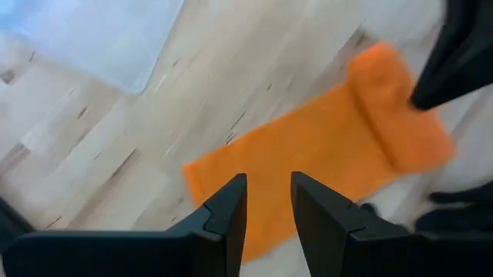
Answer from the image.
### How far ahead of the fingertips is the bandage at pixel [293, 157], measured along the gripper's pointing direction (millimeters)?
about 121 millimeters

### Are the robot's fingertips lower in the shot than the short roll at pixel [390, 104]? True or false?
true

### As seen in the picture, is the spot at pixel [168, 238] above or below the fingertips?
below

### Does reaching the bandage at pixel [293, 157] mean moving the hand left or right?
right

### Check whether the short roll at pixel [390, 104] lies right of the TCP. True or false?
true

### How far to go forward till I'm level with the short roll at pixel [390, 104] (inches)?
about 5.1 inches

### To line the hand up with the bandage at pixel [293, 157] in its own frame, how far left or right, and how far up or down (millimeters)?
32 millimeters to the right and 40 millimeters down

